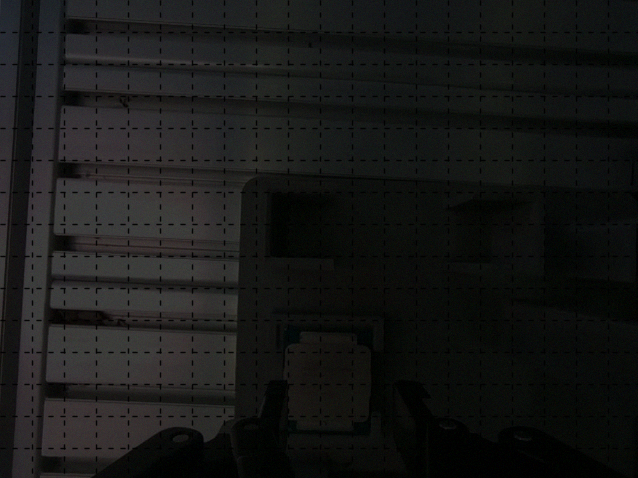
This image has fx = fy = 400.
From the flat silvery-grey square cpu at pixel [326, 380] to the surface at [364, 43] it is 18.1 centimetres.
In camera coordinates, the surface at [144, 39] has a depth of 21.4 centimetres.
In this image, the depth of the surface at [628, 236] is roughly 17.4 centimetres.
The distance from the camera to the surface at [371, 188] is 20.9 centimetres.
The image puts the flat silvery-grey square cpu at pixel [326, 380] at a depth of 19.2 centimetres.
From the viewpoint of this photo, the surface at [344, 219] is 20.9 centimetres away.
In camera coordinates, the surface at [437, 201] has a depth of 20.9 centimetres.
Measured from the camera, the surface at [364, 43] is 21.7 centimetres away.
